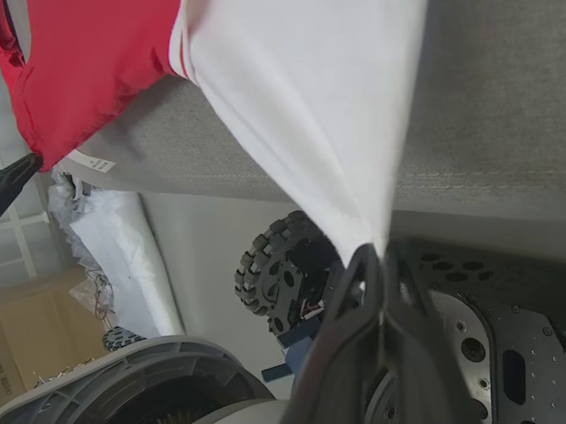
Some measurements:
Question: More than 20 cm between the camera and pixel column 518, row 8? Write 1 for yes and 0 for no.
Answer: 0

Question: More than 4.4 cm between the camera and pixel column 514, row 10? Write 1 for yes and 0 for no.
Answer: 1

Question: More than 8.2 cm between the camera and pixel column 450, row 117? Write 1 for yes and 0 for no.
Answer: 1

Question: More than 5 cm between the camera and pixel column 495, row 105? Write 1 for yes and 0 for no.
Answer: 1

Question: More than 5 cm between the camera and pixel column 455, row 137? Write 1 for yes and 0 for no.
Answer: 1

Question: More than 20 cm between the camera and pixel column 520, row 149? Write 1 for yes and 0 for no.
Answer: 0

